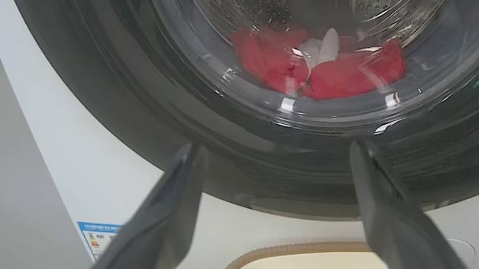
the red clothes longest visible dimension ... 10.5cm.
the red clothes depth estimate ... 38.6cm.
